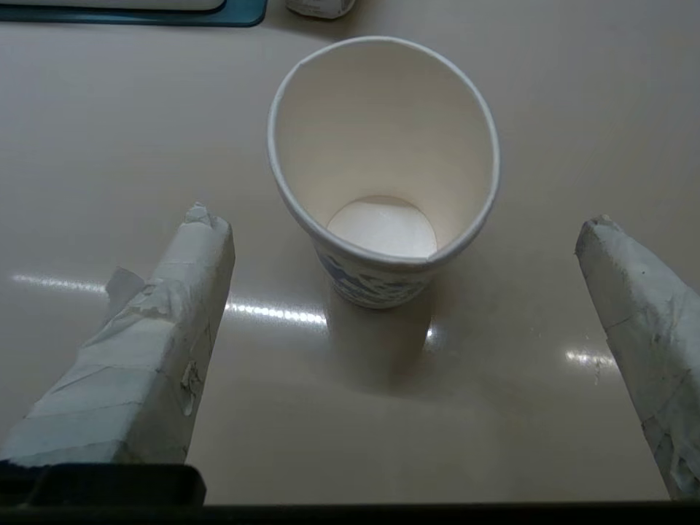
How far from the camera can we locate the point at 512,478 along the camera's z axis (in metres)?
0.186

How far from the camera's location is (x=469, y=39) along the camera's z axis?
0.276m

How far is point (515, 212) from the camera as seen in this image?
0.231m

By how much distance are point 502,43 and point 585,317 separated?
168 mm

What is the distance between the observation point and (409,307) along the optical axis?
0.706 ft

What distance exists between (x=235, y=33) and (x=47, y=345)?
20.0 centimetres

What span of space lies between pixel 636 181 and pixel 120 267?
10.20 inches

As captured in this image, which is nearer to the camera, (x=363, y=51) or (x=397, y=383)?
(x=363, y=51)

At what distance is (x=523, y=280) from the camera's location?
0.217 metres

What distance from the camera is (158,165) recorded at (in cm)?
25.3

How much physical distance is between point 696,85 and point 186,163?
0.283 meters

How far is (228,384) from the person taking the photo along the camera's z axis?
20.7 centimetres

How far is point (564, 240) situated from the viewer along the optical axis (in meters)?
0.223

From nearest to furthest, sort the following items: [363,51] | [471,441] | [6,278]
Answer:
[363,51]
[471,441]
[6,278]

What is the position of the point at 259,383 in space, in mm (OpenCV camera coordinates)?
(-39, 52, 207)

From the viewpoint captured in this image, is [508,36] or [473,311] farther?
[508,36]

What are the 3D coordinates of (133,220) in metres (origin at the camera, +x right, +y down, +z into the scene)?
(-0.108, -0.021, 0.242)

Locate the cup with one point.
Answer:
(375, 280)
